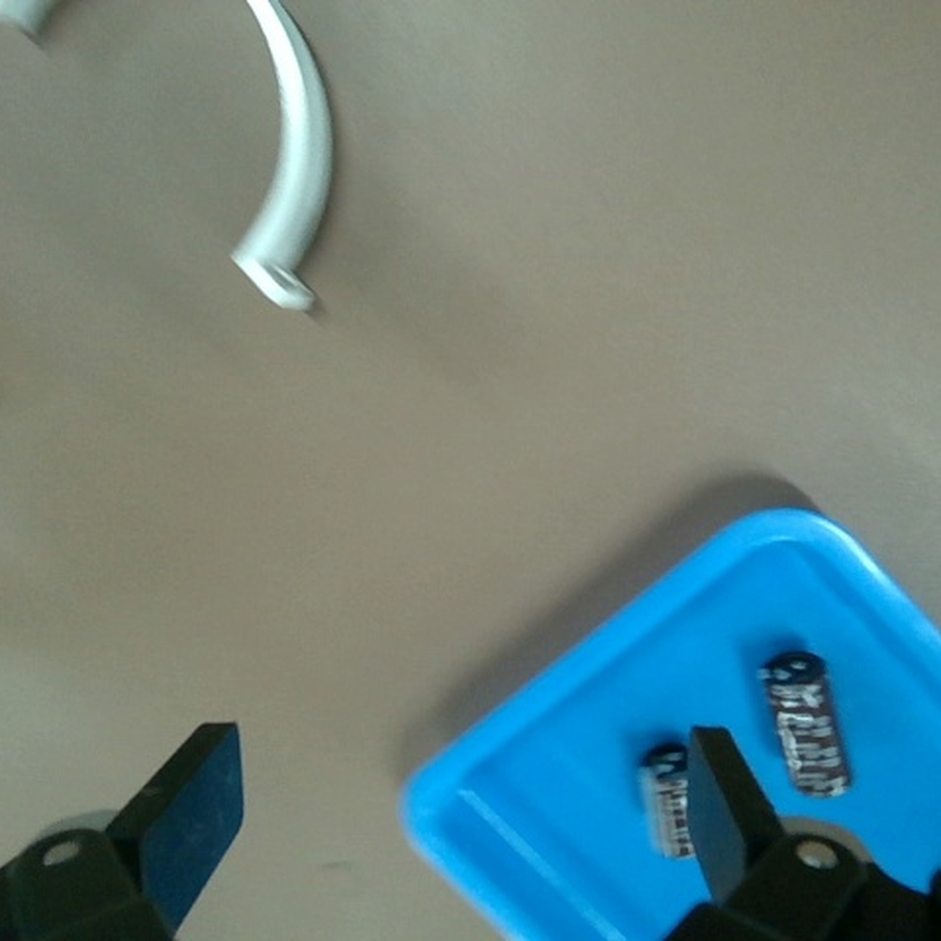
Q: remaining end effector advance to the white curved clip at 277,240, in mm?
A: 174 mm.
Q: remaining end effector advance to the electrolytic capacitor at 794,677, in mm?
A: 167 mm.
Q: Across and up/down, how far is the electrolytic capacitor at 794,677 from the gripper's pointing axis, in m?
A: Right 0.135 m; down 0.040 m.
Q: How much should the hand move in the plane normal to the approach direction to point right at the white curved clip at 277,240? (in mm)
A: Left 91 mm; up 150 mm.
